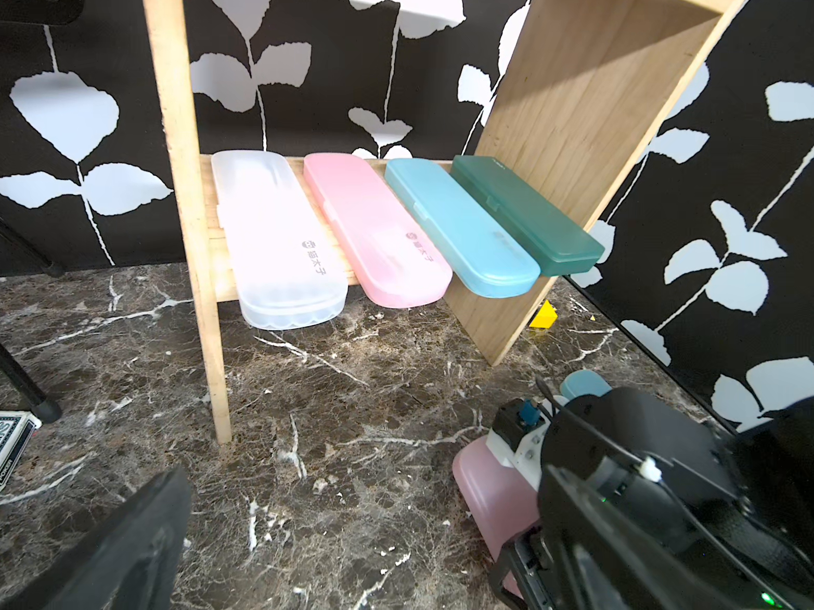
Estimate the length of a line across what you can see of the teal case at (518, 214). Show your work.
Physical size ≈ 19.6 cm
Edge pixels: (453, 160), (586, 271)
Size in pixels = √((586 − 453)² + (271 − 160)²) = 173 px
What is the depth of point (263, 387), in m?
0.433
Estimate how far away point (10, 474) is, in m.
0.320
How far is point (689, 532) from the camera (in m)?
0.166
